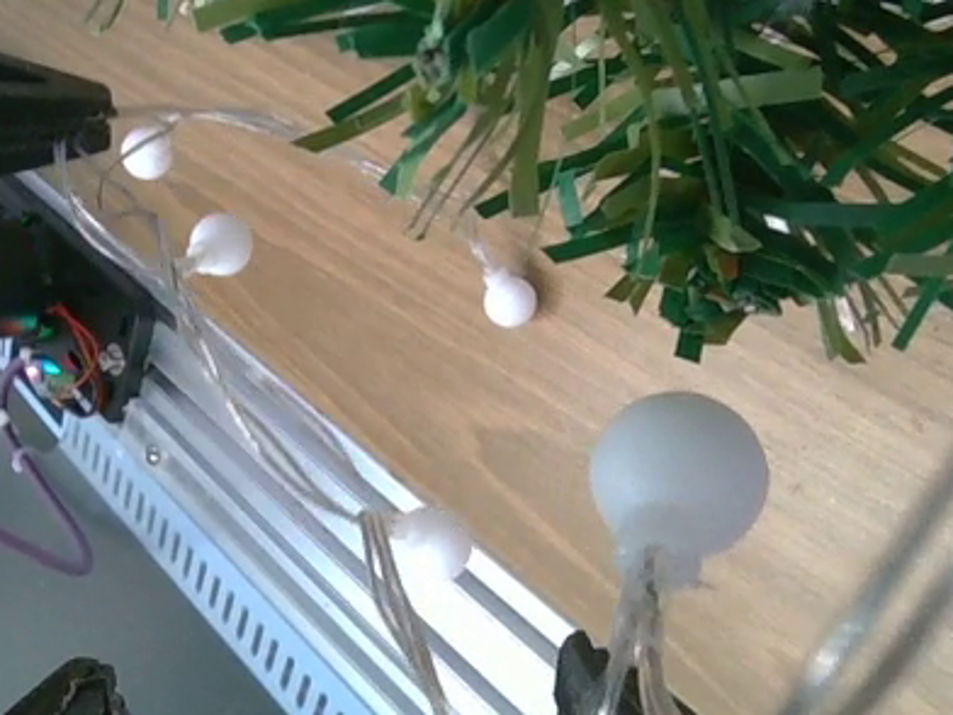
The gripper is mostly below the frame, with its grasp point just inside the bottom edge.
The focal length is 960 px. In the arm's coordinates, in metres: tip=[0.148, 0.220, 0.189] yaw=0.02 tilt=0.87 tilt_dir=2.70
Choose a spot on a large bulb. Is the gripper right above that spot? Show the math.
Large bulb: at (222, 239)
Spot straight below the gripper: (914, 454)
Offset right in the picture: about -0.124 m
Offset up in the picture: about 0.051 m
Picture right, in the arm's axes = (cos(yaw), sin(yaw)) = (cos(0.02), sin(0.02)) = (1.000, 0.020)
Picture up, in the arm's axes = (-sin(yaw), cos(yaw)) = (-0.020, 1.000)
Move = offset right * picture right + offset up * picture up = -0.124 * (1.000, 0.020) + 0.051 * (-0.020, 1.000) = (-0.125, 0.049) m
Target = tip + move = (0.148, 0.220) + (-0.125, 0.049) = (0.023, 0.269) m
Distance to move = sqrt((-0.125)^2 + 0.049^2) = 0.134 m
Lined up (within 0.02 m)? 0.134 >= 0.02, so no
